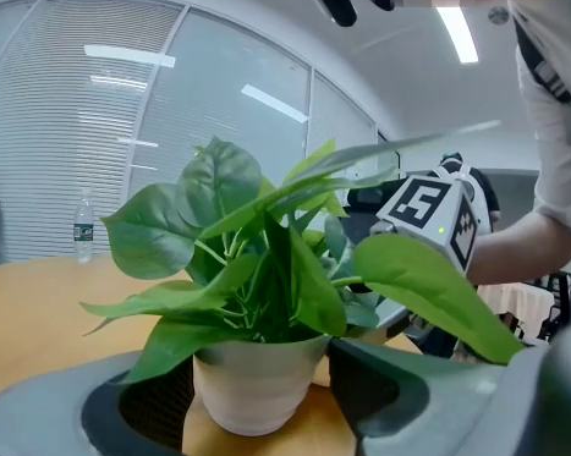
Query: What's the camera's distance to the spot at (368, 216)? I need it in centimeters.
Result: The depth is 92.5cm.
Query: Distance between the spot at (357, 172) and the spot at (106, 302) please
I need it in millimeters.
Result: ~2127mm
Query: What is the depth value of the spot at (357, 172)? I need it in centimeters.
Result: Roughly 191.3cm from the viewpoint.
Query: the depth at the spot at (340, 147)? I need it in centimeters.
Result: About 173.0cm.
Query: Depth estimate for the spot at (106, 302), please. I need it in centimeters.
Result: Roughly 21.1cm from the viewpoint.
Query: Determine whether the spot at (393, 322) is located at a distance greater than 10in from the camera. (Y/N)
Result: N
